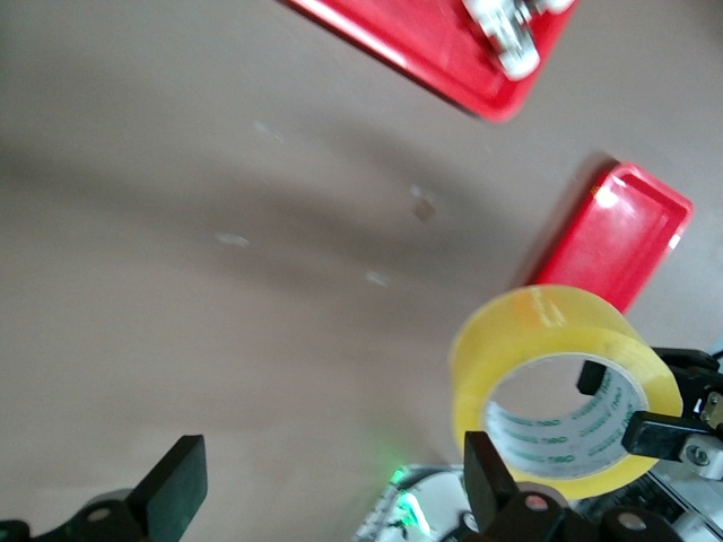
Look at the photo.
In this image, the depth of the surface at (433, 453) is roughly 89 cm.
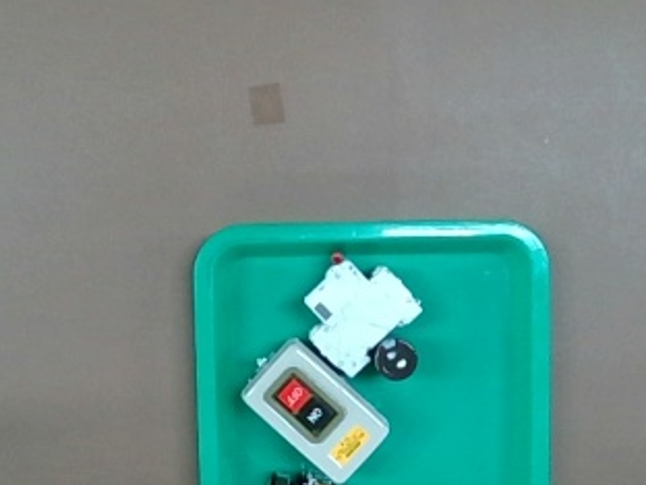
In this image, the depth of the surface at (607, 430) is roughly 63 cm.
